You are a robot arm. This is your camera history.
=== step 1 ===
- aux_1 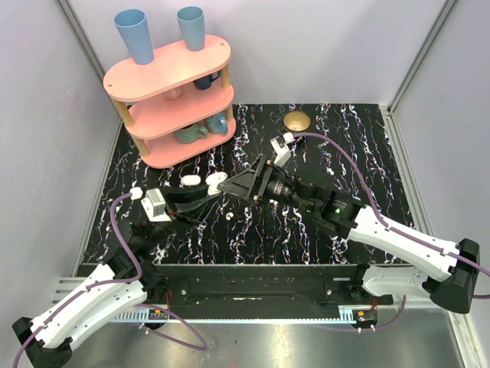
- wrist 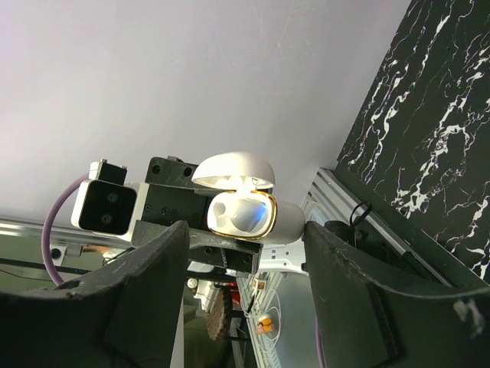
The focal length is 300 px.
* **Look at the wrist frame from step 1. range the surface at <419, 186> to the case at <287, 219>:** 43.1 centimeters
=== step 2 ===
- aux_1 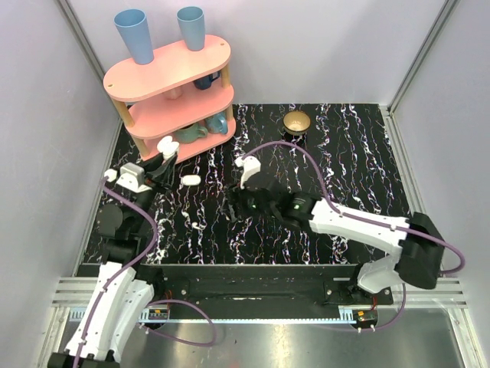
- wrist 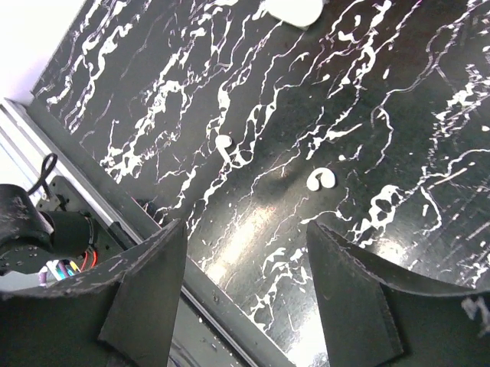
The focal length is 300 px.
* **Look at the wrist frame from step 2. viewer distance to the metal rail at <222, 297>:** 34.0 centimeters
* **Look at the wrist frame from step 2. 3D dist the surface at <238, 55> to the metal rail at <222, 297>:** 28.8 centimeters
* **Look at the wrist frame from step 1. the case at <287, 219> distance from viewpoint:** 13.3 centimeters
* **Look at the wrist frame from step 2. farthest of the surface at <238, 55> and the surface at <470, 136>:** the surface at <238, 55>
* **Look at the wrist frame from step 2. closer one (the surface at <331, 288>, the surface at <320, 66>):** the surface at <331, 288>
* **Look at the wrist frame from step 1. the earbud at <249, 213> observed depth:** 13.3 centimeters
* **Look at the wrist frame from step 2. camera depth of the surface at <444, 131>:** 27.7 centimeters
